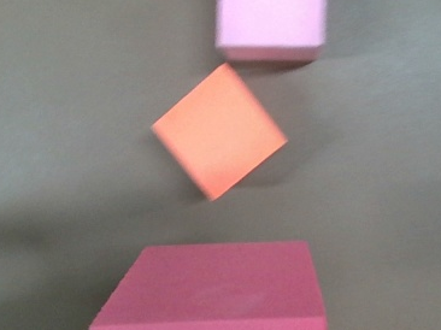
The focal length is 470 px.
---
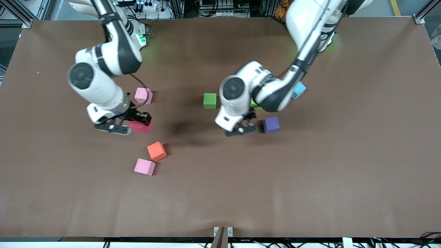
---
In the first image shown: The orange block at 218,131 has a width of 6.3cm.
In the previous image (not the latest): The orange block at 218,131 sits 28.8cm from the camera.
